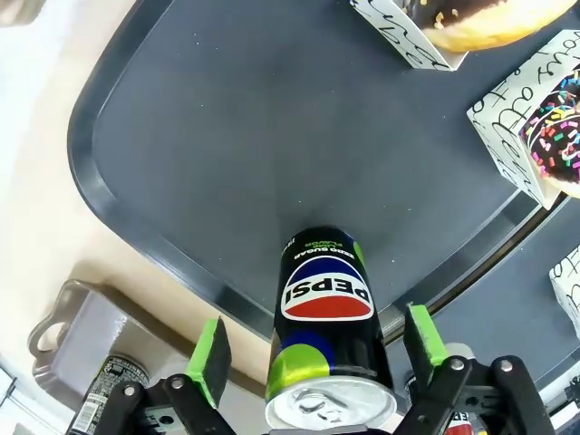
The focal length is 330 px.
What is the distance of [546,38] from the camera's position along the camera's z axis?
5.22 inches

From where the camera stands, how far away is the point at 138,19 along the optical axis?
13.2 cm

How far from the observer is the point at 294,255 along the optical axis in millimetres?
180

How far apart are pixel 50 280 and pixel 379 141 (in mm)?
294

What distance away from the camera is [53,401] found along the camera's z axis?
37.0 centimetres

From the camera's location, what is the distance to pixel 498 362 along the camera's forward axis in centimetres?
8.7

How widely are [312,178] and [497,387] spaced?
144 millimetres

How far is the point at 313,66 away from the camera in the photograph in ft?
0.51

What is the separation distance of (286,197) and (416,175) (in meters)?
0.08

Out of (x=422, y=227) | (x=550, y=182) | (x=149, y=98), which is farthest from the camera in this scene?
(x=422, y=227)

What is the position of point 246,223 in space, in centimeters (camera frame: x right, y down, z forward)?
(-3.1, -0.7, 20.3)

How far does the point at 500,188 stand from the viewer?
18.6cm

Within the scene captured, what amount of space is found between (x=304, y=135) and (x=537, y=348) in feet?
1.08

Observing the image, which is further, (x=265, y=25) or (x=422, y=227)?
(x=422, y=227)

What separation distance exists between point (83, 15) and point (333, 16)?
0.15 metres

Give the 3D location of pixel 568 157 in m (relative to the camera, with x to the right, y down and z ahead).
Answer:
(0.120, -0.034, 0.106)

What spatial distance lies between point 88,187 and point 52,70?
86mm

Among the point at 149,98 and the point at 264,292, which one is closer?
the point at 149,98

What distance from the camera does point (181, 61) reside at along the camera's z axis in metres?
0.15

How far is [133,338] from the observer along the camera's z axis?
26.3 cm

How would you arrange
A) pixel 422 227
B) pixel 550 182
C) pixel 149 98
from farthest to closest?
pixel 422 227 > pixel 149 98 > pixel 550 182

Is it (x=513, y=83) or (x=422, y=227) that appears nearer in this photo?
(x=513, y=83)

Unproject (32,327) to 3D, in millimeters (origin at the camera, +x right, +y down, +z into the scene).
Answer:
(-301, 106, 275)
